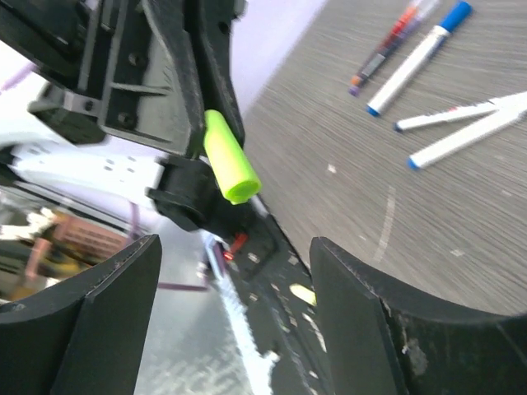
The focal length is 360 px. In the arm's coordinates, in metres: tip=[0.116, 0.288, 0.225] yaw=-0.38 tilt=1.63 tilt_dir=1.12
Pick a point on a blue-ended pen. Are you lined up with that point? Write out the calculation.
Blue-ended pen: pixel (441, 30)
Spot straight below the gripper: (466, 364)
Gap right in the picture: about 0.128 m, after correcting for the viewing angle (in raw pixels, the point is left of the landing spot)
Gap up in the picture: about 0.303 m
Picture right, in the arm's axes = (cos(yaw), sin(yaw)) = (cos(-0.38), sin(-0.38)) = (0.929, -0.371)
Picture up, in the arm's axes = (-sin(yaw), cos(yaw)) = (0.371, 0.929)
Move = gap right * picture right + gap up * picture up = 0.128 * (0.929, -0.371) + 0.303 * (0.371, 0.929) = (0.231, 0.234) m
Target = tip + move = (0.116, 0.288) + (0.231, 0.234) = (0.347, 0.522) m
Length of the move = sqrt(0.231^2 + 0.234^2) = 0.329 m
Lined up (within 0.02 m)? 0.329 >= 0.02, so no
